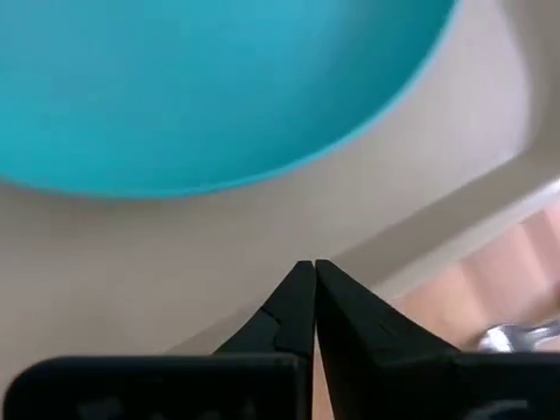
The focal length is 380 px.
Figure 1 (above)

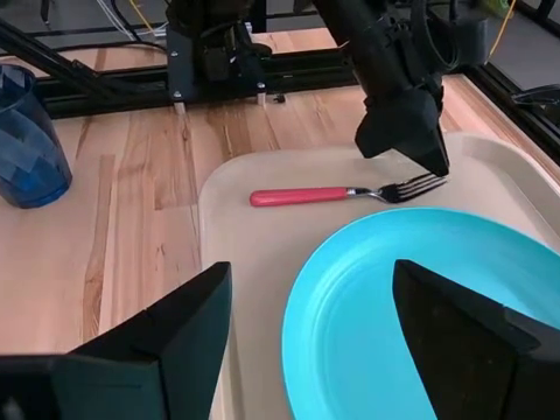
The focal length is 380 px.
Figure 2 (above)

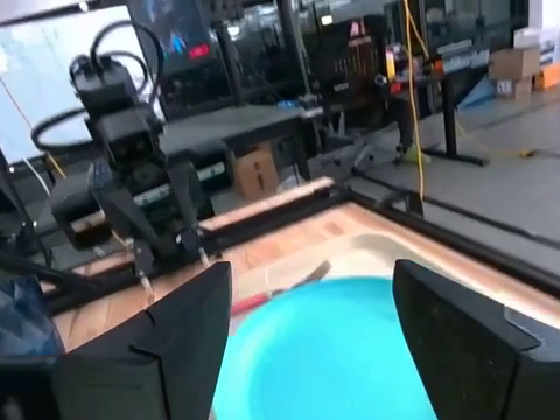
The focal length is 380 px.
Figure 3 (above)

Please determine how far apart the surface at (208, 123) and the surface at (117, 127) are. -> Approximately 1.001 meters.
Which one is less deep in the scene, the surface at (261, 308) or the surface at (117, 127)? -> The surface at (117, 127).
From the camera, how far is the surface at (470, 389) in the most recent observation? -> Approximately 0.070 meters.
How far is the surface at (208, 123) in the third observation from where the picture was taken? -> Approximately 1.350 meters.
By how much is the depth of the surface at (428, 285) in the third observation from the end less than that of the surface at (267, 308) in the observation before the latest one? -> 0.131 meters.
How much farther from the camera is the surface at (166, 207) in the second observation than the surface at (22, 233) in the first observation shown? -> 0.246 meters.
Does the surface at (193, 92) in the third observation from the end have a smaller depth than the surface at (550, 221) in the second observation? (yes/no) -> Yes.
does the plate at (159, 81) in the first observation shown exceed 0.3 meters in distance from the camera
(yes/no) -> No.
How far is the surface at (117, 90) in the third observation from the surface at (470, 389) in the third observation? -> Approximately 0.414 meters.
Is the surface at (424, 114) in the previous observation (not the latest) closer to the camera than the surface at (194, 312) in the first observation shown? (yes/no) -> No.
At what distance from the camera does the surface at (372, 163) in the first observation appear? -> Approximately 0.171 meters.
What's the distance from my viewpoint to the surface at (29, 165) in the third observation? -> Approximately 2.678 meters.
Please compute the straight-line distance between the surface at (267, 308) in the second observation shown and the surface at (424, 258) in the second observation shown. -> Approximately 0.142 meters.
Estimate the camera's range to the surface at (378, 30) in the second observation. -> Approximately 0.303 meters.
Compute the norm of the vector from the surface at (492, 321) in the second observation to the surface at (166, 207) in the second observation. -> Approximately 0.345 meters.
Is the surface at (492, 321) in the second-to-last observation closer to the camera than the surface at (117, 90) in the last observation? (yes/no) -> Yes.
